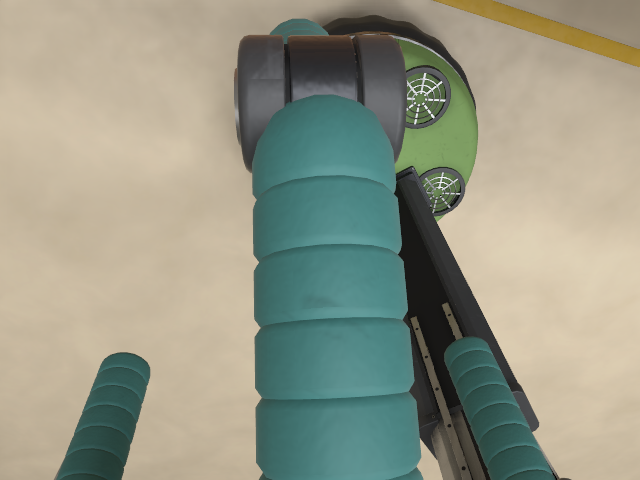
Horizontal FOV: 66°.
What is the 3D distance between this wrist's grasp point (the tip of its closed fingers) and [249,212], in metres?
1.368

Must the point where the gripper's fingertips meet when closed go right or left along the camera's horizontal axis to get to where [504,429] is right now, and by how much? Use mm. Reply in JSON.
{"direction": "right", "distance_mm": 51}

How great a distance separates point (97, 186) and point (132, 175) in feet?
0.354

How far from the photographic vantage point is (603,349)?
1971 millimetres

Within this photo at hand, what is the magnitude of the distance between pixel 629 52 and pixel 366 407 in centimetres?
157.3

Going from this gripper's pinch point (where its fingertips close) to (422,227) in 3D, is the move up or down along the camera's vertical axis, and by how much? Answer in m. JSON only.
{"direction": "up", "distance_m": 0.036}

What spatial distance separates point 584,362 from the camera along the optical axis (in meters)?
2.008

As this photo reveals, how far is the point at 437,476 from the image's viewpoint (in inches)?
95.31

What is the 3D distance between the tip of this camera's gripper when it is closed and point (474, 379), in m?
0.055

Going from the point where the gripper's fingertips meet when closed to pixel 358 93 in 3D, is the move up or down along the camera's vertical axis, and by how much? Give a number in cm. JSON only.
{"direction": "up", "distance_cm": 2.4}

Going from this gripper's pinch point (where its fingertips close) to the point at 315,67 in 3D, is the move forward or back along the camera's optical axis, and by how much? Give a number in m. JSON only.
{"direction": "back", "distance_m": 0.085}

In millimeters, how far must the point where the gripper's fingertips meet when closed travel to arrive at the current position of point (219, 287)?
1547

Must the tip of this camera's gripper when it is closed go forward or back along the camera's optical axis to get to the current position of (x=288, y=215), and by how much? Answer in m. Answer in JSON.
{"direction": "back", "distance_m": 0.089}

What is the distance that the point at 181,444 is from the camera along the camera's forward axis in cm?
210.9

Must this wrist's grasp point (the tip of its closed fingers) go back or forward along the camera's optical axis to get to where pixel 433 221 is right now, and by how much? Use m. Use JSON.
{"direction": "forward", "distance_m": 0.887}

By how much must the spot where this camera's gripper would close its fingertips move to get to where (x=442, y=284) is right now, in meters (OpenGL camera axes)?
(0.217, -0.066, -0.721)

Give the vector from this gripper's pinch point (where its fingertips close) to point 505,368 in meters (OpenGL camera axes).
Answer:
(0.269, -0.172, -0.568)

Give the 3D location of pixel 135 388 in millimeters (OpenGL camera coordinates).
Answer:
(-49, -40, -132)

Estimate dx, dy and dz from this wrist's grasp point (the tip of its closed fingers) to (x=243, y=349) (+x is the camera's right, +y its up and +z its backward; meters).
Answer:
(-0.276, -0.392, -1.679)

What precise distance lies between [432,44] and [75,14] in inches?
32.48
